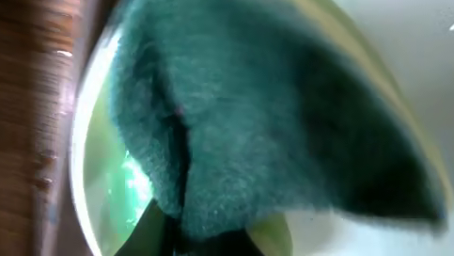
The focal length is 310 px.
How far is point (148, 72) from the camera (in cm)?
7.9
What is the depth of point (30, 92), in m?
0.103
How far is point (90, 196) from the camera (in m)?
0.100
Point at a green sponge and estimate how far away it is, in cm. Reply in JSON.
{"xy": [242, 49], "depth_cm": 7.7}
